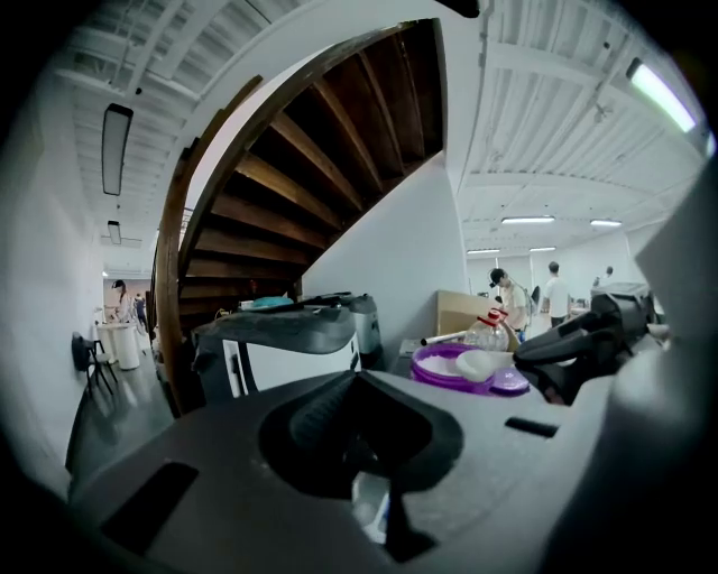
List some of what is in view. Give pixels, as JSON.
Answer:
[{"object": "scoop", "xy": [476, 364]}]

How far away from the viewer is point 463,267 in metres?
1.394

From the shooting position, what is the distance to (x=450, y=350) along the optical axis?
0.359 m

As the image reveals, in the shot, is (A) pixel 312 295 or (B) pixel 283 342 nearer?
(B) pixel 283 342

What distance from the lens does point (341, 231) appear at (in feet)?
5.489

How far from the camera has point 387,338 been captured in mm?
1618

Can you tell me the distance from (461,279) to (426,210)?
0.728 metres

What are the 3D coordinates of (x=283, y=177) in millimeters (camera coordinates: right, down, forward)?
(-453, -682, 896)

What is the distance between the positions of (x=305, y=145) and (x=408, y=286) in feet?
4.451

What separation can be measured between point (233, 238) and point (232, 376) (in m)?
0.980

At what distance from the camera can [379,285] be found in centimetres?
163.3

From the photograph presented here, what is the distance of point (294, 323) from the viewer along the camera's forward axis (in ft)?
1.647

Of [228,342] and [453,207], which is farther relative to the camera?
[453,207]

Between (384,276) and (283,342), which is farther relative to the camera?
(384,276)

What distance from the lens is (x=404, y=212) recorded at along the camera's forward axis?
4.958 feet

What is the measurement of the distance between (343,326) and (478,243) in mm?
5476

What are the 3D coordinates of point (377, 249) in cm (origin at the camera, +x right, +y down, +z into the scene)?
(20.6, -36.7, 161.2)

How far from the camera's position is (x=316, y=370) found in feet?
1.505
